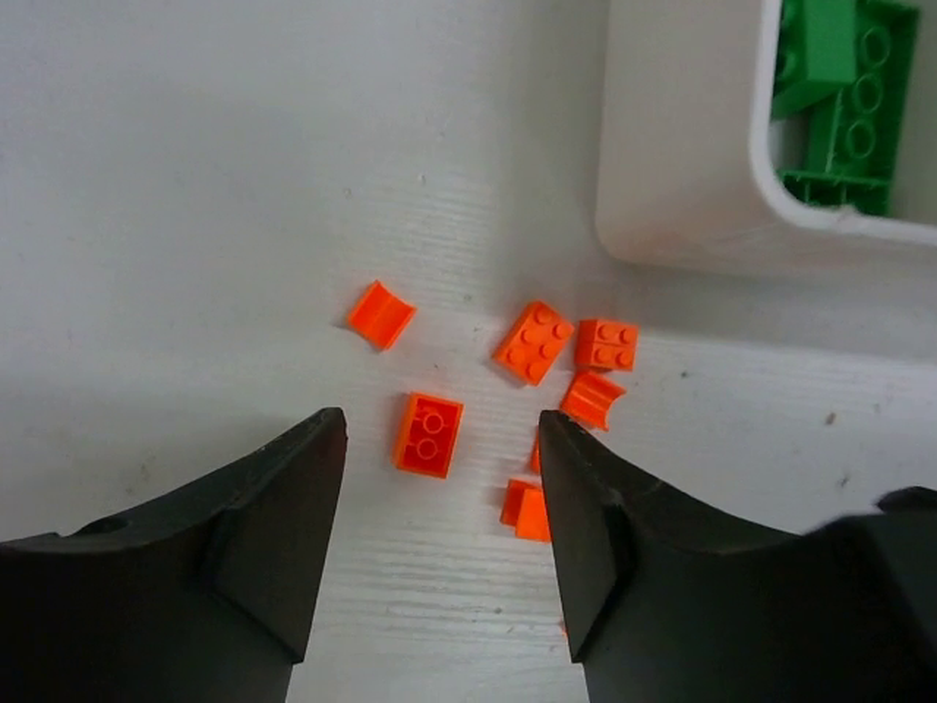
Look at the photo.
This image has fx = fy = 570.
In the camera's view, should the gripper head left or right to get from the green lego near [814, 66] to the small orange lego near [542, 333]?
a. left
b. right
a
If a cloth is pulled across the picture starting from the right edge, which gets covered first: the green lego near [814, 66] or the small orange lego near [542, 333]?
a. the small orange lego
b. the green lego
b
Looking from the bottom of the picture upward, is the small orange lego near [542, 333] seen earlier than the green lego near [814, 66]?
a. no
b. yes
b
